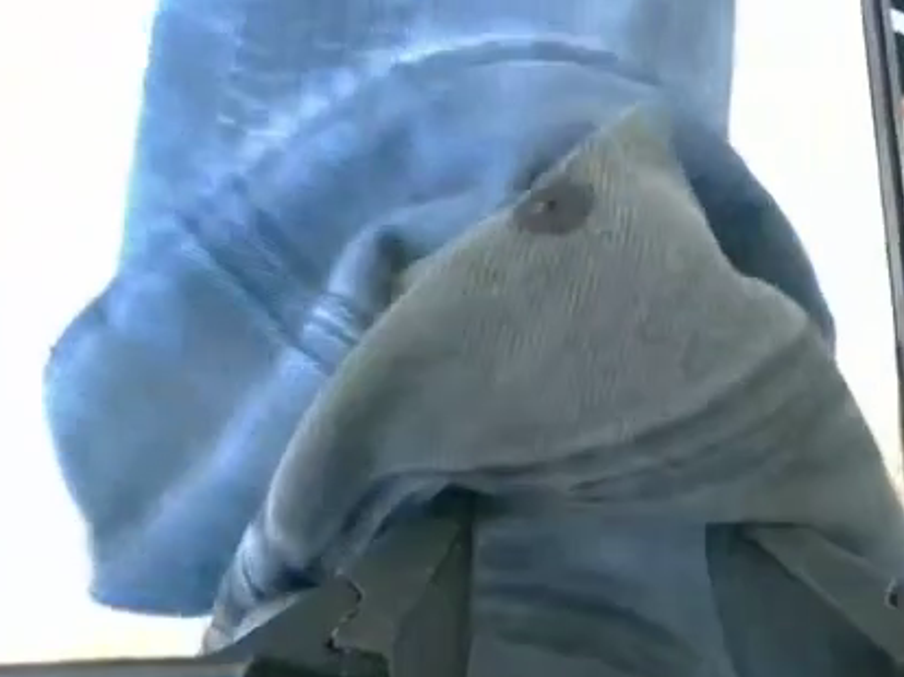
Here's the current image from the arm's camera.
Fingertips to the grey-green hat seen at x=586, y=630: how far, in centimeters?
1.7

